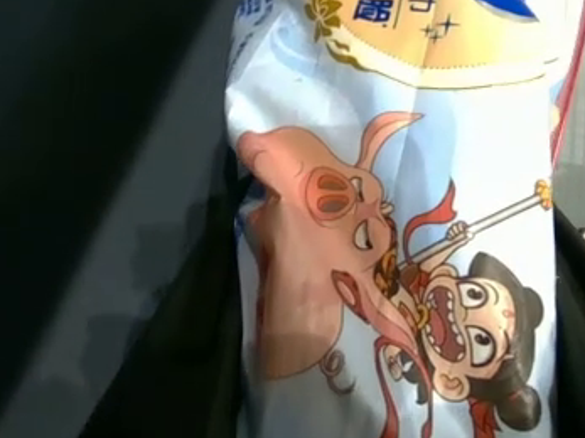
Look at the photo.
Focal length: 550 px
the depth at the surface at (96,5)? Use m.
about 0.259 m
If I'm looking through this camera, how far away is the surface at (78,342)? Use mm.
about 212 mm
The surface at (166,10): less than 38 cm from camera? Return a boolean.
true
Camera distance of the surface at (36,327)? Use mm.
about 216 mm
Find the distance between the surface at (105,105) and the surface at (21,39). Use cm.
about 5.5 cm
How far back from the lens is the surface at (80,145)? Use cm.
about 23.8 cm
